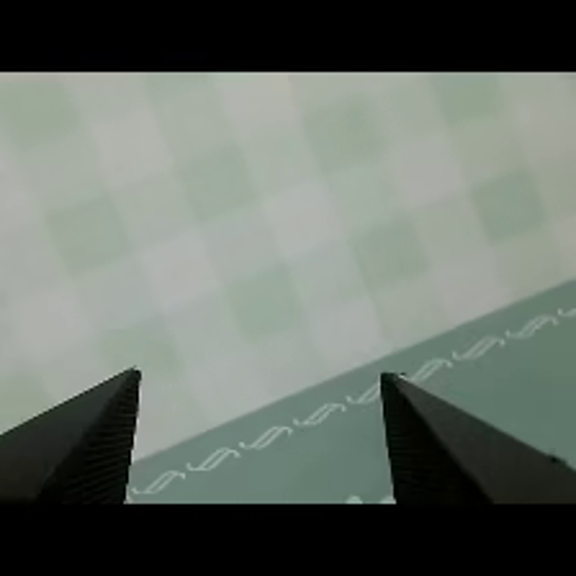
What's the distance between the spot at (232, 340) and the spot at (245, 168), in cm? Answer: Approximately 10.1cm.
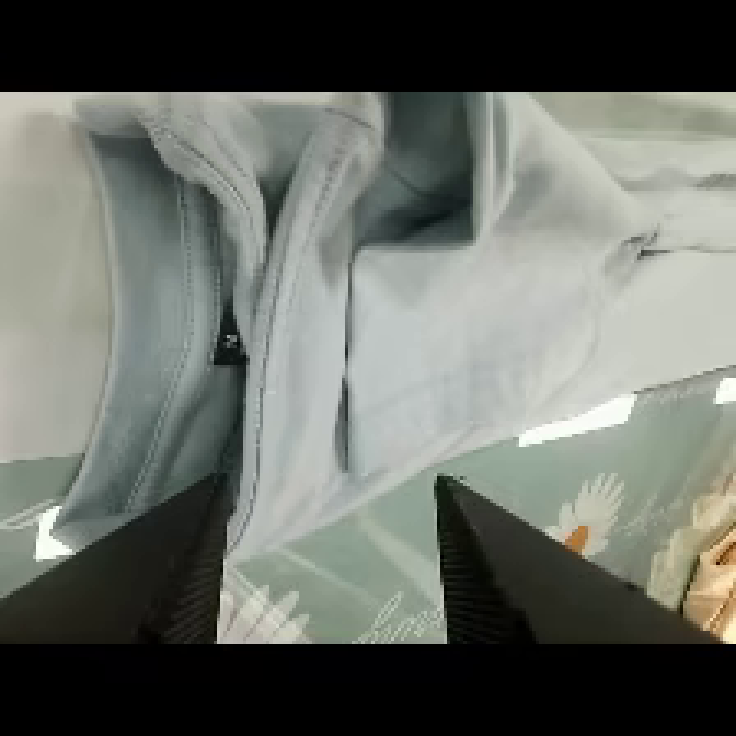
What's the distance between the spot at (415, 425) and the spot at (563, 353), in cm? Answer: Approximately 9.6cm.
